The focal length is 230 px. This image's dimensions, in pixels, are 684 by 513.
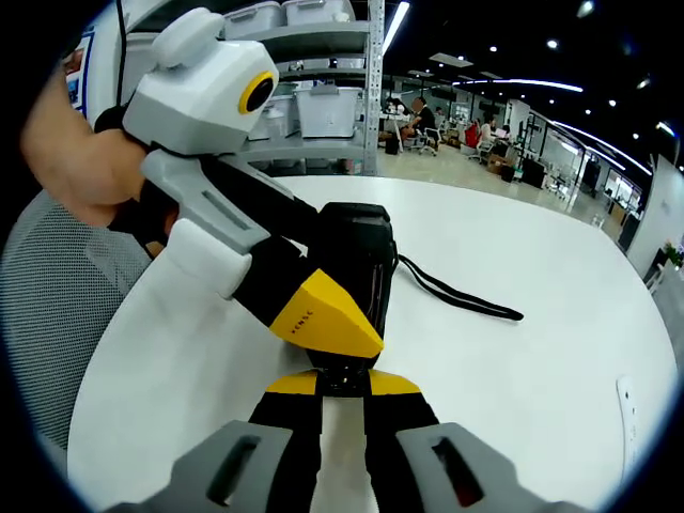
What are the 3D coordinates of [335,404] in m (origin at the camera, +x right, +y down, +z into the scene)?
(-0.007, 0.084, 0.116)

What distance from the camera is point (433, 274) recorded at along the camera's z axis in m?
0.206

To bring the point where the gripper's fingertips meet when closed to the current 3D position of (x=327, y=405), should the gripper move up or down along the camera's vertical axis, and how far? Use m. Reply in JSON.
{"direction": "down", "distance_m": 0.023}

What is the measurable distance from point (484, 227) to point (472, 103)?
6.224m

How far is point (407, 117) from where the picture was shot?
3.245 m

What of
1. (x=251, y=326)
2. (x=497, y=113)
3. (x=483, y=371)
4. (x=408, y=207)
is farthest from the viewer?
(x=497, y=113)

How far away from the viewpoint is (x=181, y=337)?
140 mm

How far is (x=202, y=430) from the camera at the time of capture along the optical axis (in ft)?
0.294

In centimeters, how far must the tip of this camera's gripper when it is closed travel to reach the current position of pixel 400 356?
3.7

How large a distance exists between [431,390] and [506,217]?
1.121 feet

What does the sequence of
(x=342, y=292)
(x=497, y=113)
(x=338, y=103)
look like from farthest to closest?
(x=497, y=113) → (x=338, y=103) → (x=342, y=292)

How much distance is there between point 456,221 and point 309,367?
0.887 feet

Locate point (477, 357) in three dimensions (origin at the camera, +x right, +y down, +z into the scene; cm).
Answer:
(9.7, 6.9, 13.6)

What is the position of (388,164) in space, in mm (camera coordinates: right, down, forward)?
(636, -1501, 3128)

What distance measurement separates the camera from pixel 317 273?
0.093m

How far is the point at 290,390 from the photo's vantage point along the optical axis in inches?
3.11

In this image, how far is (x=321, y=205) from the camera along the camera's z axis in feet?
1.021

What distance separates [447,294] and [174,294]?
0.259 m

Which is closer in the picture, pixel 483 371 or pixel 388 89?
pixel 483 371

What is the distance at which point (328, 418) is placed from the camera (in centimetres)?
10.9

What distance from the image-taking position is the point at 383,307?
10.7cm

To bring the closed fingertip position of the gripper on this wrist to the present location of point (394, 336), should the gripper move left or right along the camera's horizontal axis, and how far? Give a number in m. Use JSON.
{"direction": "right", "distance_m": 0.031}

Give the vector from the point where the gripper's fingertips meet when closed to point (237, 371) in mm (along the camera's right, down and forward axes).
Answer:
(-77, 11, 1)

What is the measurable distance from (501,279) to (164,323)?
1.099ft

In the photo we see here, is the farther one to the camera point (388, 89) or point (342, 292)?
point (388, 89)

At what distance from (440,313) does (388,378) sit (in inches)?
3.87

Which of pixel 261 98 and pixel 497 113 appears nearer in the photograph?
pixel 261 98
